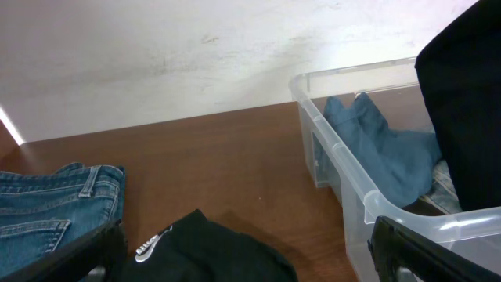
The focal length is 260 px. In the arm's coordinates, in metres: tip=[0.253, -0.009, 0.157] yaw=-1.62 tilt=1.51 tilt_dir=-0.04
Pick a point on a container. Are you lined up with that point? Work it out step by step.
Container: pixel (465, 231)
Going straight down, the gripper lands: below the picture
Gap right in the picture ≈ 0.104 m
Gap up in the picture ≈ 0.022 m
Picture right, in the arm's axes = (cos(yaw), sin(yaw)) = (cos(-1.62), sin(-1.62)) = (-0.049, -0.999)
Picture up, in the arm's axes = (-sin(yaw), cos(yaw)) = (0.999, -0.049)
Move = gap right × picture right + gap up × picture up = 0.104 × (-0.049, -0.999) + 0.022 × (0.999, -0.049) = (0.017, -0.105) m
Goal = tip + move = (0.253, -0.009) + (0.017, -0.105) = (0.270, -0.114) m
Distance to move = √(0.017² + (-0.105)²) = 0.106 m
Lined up (within 0.02 m)? 0.106 ≥ 0.02, so no
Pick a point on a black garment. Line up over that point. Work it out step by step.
Black garment: pixel (202, 253)
Going straight down, the gripper lands: below the picture
Gap right in the picture ≈ -0.062 m
Gap up in the picture ≈ 0.088 m
Picture right, in the arm's axes = (cos(yaw), sin(yaw)) = (cos(-1.62), sin(-1.62)) = (-0.049, -0.999)
Picture up, in the arm's axes = (-sin(yaw), cos(yaw)) = (0.999, -0.049)
Move = gap right × picture right + gap up × picture up = -0.062 × (-0.049, -0.999) + 0.088 × (0.999, -0.049) = (0.091, 0.058) m
Goal = tip + move = (0.253, -0.009) + (0.091, 0.058) = (0.344, 0.049) m
Distance to move = √(0.091² + 0.058²) = 0.108 m
Lined up before moving (within 0.02 m)? 0.108 ≥ 0.02, so no
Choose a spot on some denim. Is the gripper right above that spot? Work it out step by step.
Denim: pixel (58, 204)
Going straight down, the gripper lands: below the picture
Gap right in the picture ≈ -0.274 m
Gap up in the picture ≈ 0.178 m
Picture right, in the arm's axes = (cos(yaw), sin(yaw)) = (cos(-1.62), sin(-1.62)) = (-0.049, -0.999)
Picture up, in the arm's axes = (-sin(yaw), cos(yaw)) = (0.999, -0.049)
Move = gap right × picture right + gap up × picture up = -0.274 × (-0.049, -0.999) + 0.178 × (0.999, -0.049) = (0.191, 0.265) m
Goal = tip + move = (0.253, -0.009) + (0.191, 0.265) = (0.444, 0.256) m
Distance to move = √(0.191² + 0.265²) = 0.327 m
Lined up (within 0.02 m)? 0.327 ≥ 0.02, so no
